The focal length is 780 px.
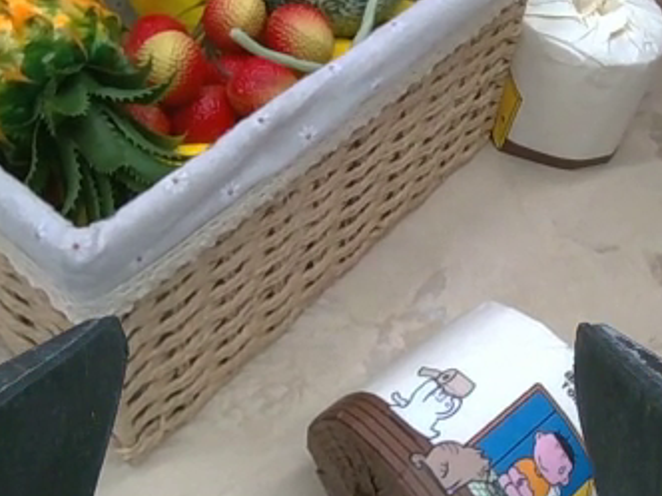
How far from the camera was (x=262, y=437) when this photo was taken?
43.5cm

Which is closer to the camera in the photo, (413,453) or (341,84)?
(413,453)

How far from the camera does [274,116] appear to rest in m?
0.328

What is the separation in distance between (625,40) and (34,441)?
1.566ft

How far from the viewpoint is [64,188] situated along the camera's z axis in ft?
1.126

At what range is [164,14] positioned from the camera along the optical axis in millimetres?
487

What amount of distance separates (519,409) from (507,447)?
18mm

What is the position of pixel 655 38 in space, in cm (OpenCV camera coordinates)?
(21.9, -14.1, 50.2)

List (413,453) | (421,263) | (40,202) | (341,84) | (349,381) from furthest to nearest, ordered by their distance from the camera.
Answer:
(421,263) → (349,381) → (341,84) → (413,453) → (40,202)

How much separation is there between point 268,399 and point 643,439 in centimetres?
35.4

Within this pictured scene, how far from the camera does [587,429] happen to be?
0.138 meters

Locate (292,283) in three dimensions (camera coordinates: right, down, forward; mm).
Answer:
(-21, 20, 447)

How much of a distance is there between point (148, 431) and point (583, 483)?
217 mm

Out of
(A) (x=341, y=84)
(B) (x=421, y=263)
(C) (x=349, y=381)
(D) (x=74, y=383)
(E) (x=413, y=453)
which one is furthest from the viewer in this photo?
(B) (x=421, y=263)

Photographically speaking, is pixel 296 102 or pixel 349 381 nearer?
pixel 296 102

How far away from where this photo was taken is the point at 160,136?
1.221ft

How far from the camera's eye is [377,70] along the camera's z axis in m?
0.368

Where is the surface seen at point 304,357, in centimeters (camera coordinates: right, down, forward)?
(-1.5, 6.4, 46.6)

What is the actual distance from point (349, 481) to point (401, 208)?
0.685 ft

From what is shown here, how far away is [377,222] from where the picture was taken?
0.504 meters

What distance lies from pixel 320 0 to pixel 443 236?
18.2cm

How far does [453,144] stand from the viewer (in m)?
0.535

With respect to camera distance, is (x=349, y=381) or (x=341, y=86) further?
(x=349, y=381)
